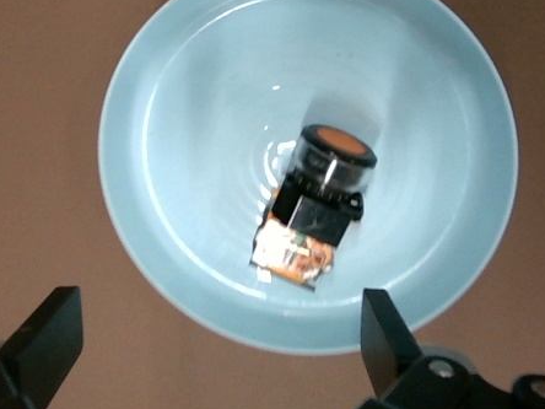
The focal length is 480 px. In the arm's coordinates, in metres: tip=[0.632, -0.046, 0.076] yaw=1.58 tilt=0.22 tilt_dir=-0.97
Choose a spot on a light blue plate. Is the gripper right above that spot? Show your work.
Light blue plate: pixel (276, 44)
Spot straight below the gripper: (249, 250)
Gap right in the picture ≈ 0.011 m
Gap up in the picture ≈ 0.090 m
Picture right, in the arm's axes = (cos(yaw), sin(yaw)) = (cos(1.58), sin(1.58)) = (-0.009, 1.000)
Picture up, in the arm's axes = (-sin(yaw), cos(yaw)) = (-1.000, -0.009)
Move = gap right × picture right + gap up × picture up = 0.011 × (-0.009, 1.000) + 0.090 × (-1.000, -0.009) = (-0.090, 0.010) m
New position = tip + move = (0.632, -0.046) + (-0.090, 0.010) = (0.542, -0.036) m
Distance to move = √((-0.090)² + 0.010²) = 0.091 m
Lined up (within 0.02 m)? 0.091 ≥ 0.02, so no
